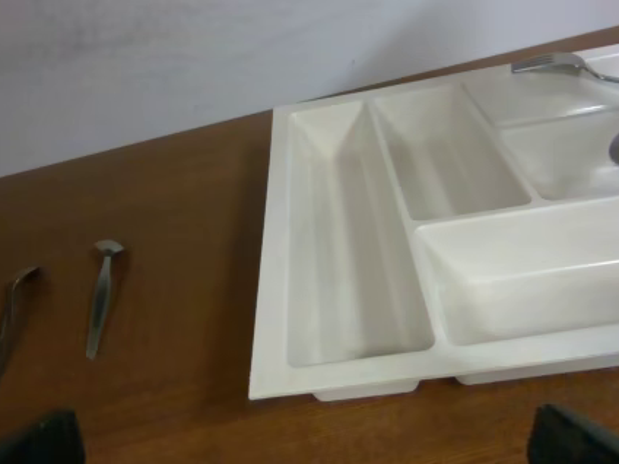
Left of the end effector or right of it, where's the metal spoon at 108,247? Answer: left
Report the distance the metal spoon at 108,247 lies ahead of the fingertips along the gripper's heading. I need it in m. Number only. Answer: 0.303
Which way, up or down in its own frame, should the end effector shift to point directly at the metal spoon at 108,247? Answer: down
